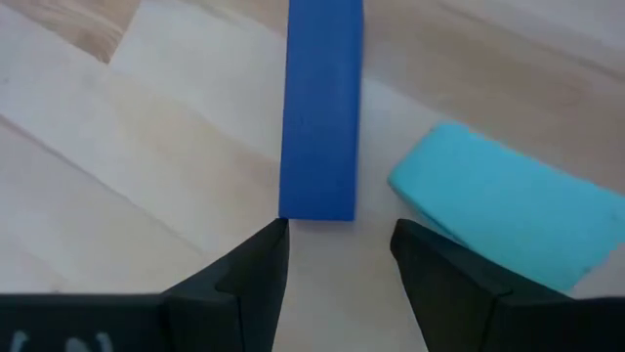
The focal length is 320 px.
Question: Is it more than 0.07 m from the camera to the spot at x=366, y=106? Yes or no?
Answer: Yes

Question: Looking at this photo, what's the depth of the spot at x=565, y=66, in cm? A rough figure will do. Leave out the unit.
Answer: 10

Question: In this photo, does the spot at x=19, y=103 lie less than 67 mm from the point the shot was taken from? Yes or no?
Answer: No

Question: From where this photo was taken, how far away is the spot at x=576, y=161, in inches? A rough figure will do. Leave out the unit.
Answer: 4

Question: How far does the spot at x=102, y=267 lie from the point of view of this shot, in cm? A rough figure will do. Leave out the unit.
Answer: 12

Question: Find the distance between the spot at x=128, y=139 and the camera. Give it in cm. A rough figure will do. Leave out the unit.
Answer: 12

